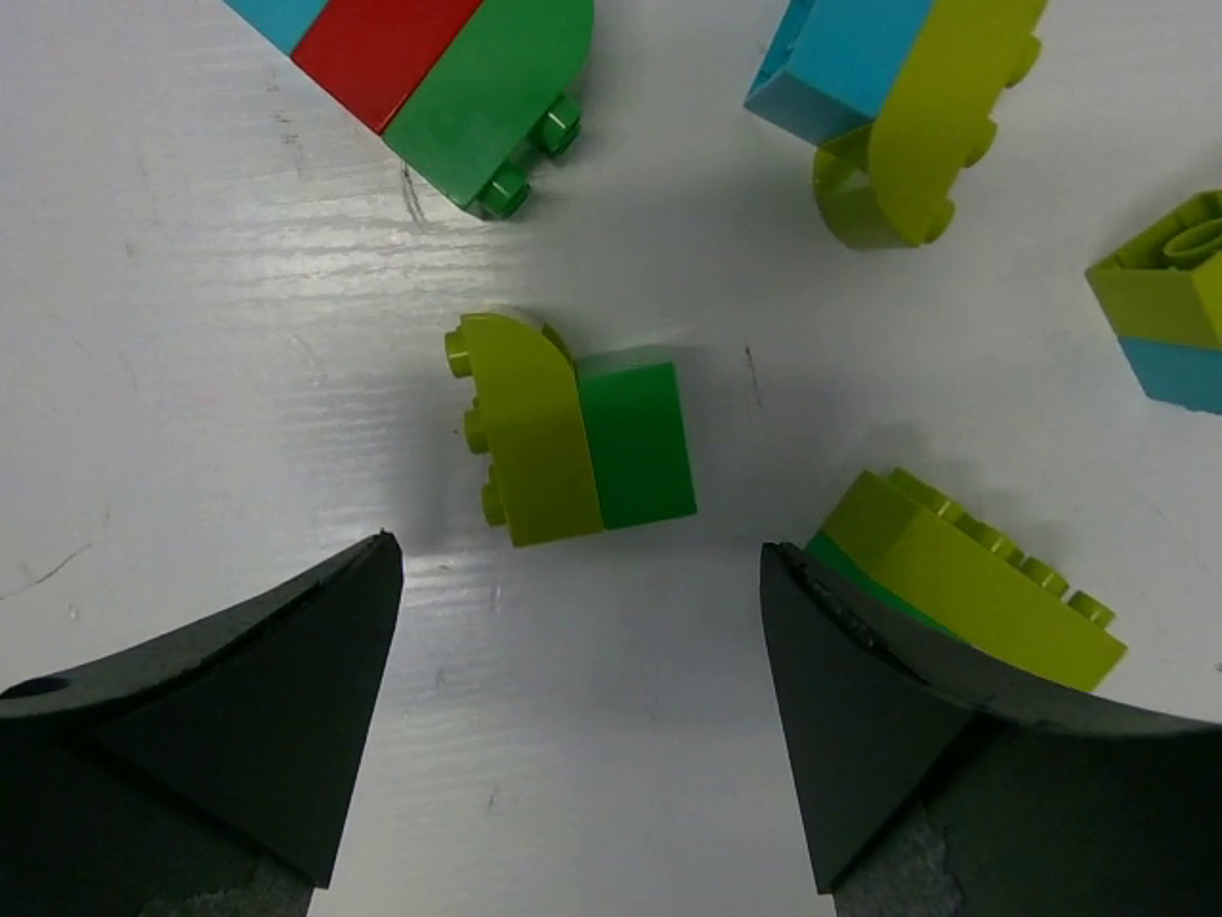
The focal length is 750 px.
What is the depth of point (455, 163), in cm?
13.2
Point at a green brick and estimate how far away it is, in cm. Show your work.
Pixel: (631, 390)
Edge pixels: (591, 445), (684, 430)
Span in pixels = sqrt((684 - 591)**2 + (445 - 430)**2) = 94 px
Actual span ~ 1.8 cm
Distance = focal length * actual span / span in pixels = 750 * 1.8 / 94 = 14.4 cm
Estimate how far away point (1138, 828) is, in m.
0.049
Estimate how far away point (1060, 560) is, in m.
0.195
